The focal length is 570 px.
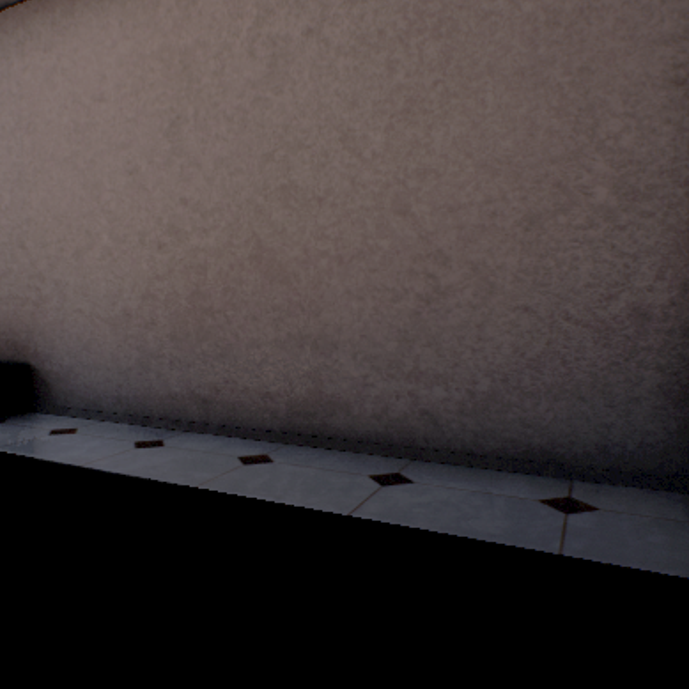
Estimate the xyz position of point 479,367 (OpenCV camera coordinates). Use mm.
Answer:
(653, 121, 2913)

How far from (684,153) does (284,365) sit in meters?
2.12

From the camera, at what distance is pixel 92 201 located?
3840mm

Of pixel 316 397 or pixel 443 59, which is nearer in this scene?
pixel 443 59

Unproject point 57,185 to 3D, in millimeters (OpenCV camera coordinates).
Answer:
(-2089, -1155, 3962)

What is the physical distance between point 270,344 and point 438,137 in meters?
1.43

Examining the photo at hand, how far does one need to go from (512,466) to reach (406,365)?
0.72 m

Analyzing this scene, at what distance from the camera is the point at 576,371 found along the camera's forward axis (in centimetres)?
275

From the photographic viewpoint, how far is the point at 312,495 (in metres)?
2.44

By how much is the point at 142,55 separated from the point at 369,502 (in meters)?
3.11

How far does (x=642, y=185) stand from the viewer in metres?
2.61

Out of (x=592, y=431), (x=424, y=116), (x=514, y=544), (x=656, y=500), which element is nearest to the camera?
(x=514, y=544)

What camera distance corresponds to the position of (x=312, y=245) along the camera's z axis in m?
3.22

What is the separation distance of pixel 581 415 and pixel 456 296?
2.63ft

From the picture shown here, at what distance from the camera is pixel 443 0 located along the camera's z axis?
113 inches

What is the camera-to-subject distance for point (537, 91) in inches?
108

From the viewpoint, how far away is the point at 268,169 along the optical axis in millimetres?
3293

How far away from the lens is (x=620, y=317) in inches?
105

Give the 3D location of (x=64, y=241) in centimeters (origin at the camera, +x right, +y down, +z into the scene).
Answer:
(-205, -75, 398)

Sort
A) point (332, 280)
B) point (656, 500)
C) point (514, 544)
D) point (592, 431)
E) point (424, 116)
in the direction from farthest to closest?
point (332, 280) → point (424, 116) → point (592, 431) → point (656, 500) → point (514, 544)

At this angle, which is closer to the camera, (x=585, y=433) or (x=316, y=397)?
(x=585, y=433)

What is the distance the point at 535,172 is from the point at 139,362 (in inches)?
105

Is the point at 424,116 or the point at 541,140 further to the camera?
the point at 424,116
